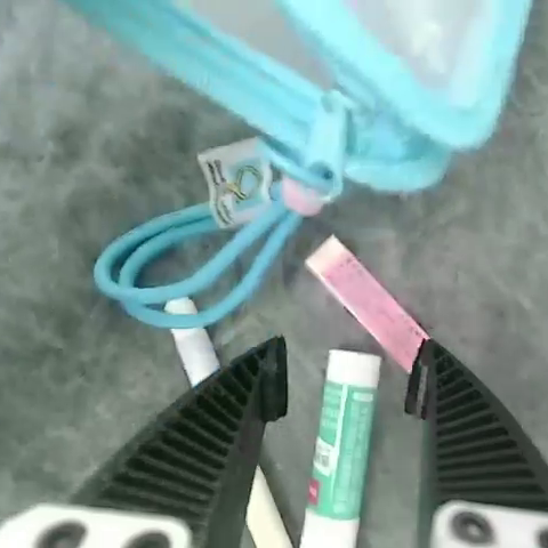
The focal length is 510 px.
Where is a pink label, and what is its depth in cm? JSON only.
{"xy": [367, 299], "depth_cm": 20.3}
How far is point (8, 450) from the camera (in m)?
0.19
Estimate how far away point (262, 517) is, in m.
0.19
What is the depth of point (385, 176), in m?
0.11
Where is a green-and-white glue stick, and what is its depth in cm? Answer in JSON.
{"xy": [338, 451], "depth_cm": 18.9}
